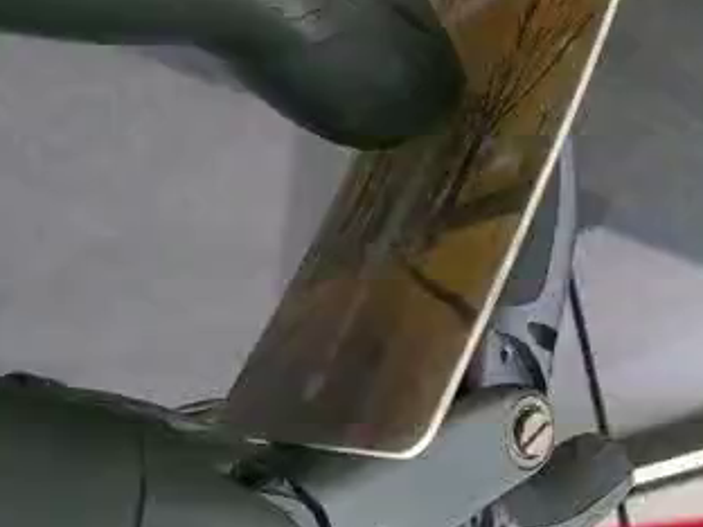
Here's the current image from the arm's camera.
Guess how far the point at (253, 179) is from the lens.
Its depth is about 212.9 cm.
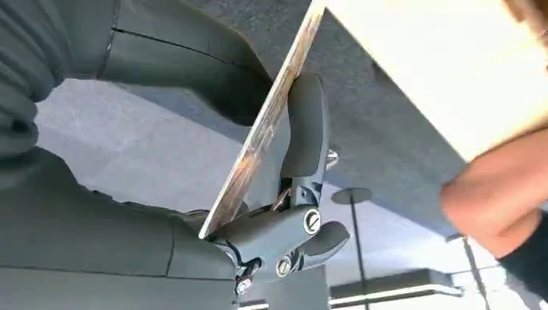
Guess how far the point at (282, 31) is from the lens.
Its depth is about 119.0 cm.
